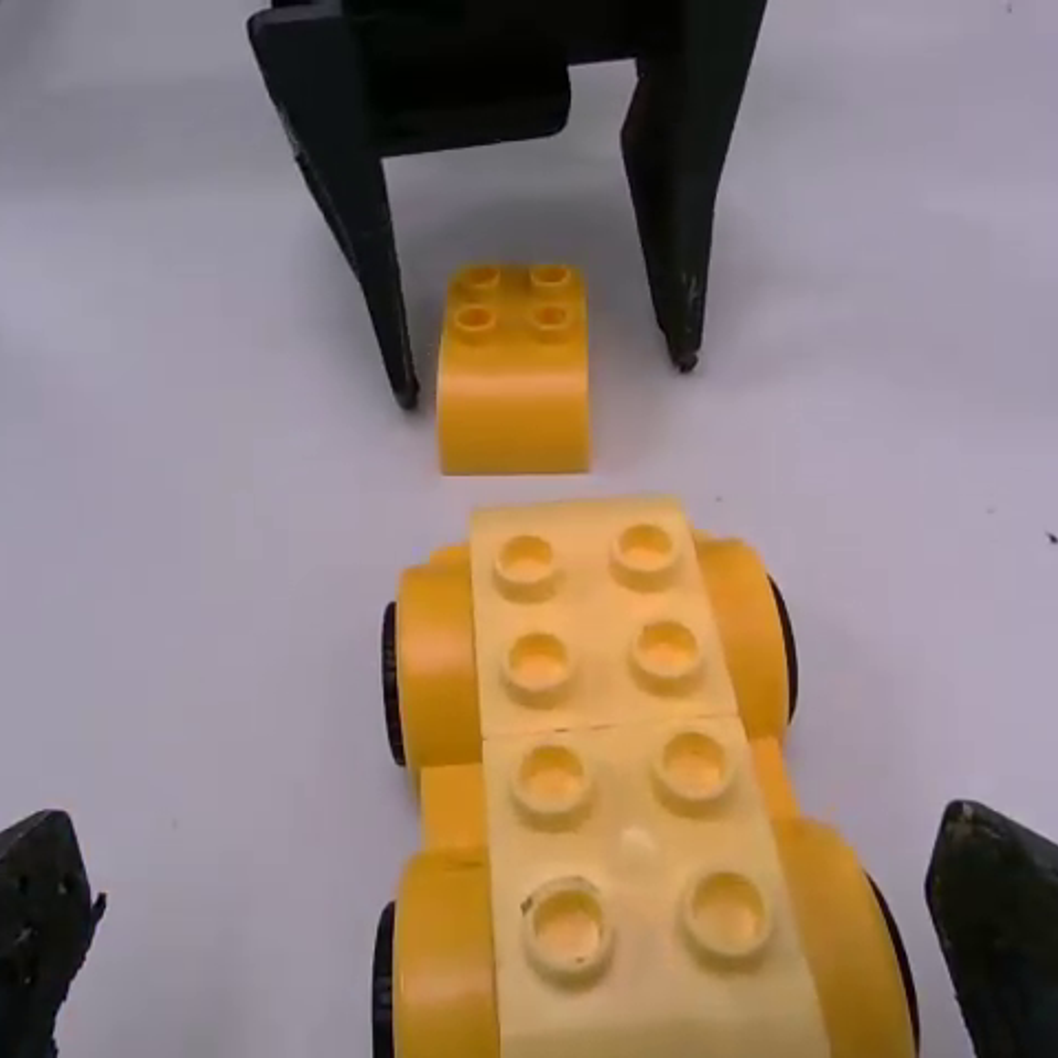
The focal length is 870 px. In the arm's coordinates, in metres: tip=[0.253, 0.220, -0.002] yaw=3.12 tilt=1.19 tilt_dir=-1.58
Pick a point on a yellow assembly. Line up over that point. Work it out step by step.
Yellow assembly: at (620, 891)
Spot straight below the gripper: (509, 856)
Gap right in the image: about 0.012 m
Gap up in the image: about -0.004 m
Image right, in the arm's axes = (cos(yaw), sin(yaw)) = (cos(3.12), sin(3.12)) = (-1.000, 0.022)
Image up, in the arm's axes = (-sin(yaw), cos(yaw)) = (-0.022, -1.000)
Move = gap right * image right + gap up * image up = 0.012 * (-1.000, 0.022) + (-0.004) * (-0.022, -1.000) = (-0.012, 0.004) m
Target = tip + move = (0.253, 0.220) + (-0.012, 0.004) = (0.241, 0.224) m
Length of the move = sqrt((-0.012)^2 + 0.004^2) = 0.013 m
Already lined up (within 0.02 m)? 0.013 < 0.02, so yes
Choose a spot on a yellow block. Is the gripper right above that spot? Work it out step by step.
Yellow block: at (512, 364)
Spot straight below the gripper: (509, 856)
Gap right in the image: about 0.001 m
Gap up in the image: about 0.110 m
Image right, in the arm's axes = (cos(yaw), sin(yaw)) = (cos(3.12), sin(3.12)) = (-1.000, 0.022)
Image up, in the arm's axes = (-sin(yaw), cos(yaw)) = (-0.022, -1.000)
Move = gap right * image right + gap up * image up = 0.001 * (-1.000, 0.022) + 0.110 * (-0.022, -1.000) = (-0.003, -0.110) m
Target = tip + move = (0.253, 0.220) + (-0.003, -0.110) = (0.250, 0.110) m
Length of the move = sqrt((-0.003)^2 + (-0.110)^2) = 0.110 m
Lined up (within 0.02 m)? 0.110 >= 0.02, so no
